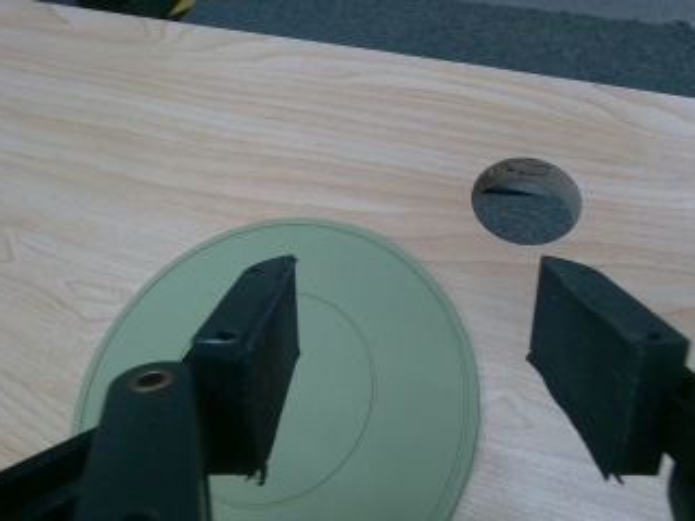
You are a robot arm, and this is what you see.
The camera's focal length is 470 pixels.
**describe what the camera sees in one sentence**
Two black gripper fingers are open above a light wood-grain tabletop with a flat round green disc, like a plate or mat, and a round hole cut through the surface.

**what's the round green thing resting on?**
the wood-grain tabletop

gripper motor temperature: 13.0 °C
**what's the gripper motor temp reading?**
The gripper motor temperature reads 13.0 °C.

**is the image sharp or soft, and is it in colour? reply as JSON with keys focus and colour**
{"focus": "slightly soft", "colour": true}

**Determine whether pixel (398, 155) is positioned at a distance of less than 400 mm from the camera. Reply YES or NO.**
YES

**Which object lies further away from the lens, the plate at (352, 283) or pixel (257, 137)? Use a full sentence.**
Of the two, the plate at (352, 283) and pixel (257, 137), the farther is pixel (257, 137).

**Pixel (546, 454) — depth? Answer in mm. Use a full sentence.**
The depth at pixel (546, 454) is 164 mm.

